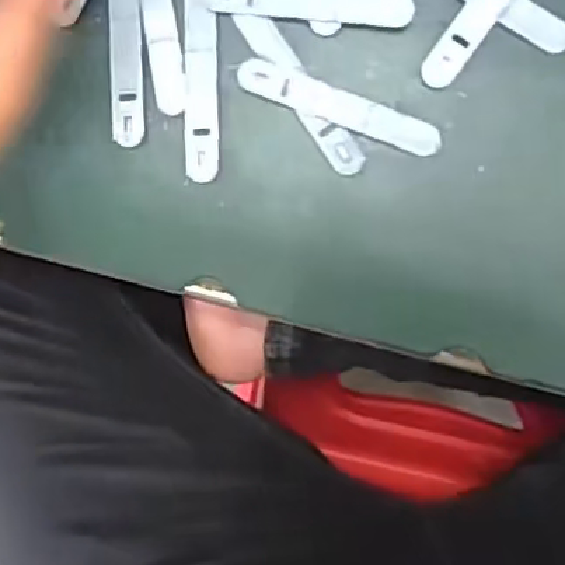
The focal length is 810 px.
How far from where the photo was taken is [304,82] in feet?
1.196

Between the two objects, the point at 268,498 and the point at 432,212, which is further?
the point at 268,498

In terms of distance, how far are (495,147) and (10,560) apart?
40.1 centimetres

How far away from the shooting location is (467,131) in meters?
0.363

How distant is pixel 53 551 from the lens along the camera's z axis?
51.0cm

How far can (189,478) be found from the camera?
501 millimetres

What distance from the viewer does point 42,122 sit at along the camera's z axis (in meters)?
0.379

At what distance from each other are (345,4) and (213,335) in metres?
0.300

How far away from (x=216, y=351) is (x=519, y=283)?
0.278 m

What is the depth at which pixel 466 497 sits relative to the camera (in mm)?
524

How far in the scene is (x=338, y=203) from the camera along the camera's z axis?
0.372 meters

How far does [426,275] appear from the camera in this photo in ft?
1.232

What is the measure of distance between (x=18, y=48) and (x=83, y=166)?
0.092m

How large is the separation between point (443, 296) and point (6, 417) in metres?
0.299

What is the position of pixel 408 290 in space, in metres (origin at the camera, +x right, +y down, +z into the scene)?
(0.058, 0.003, 0.377)

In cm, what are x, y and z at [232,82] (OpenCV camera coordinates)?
(-2.3, -9.3, 36.7)

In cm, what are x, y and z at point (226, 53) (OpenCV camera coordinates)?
(-2.6, -10.6, 36.7)

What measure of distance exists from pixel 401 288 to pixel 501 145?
7.8cm

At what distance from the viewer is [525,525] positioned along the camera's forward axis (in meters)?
0.509
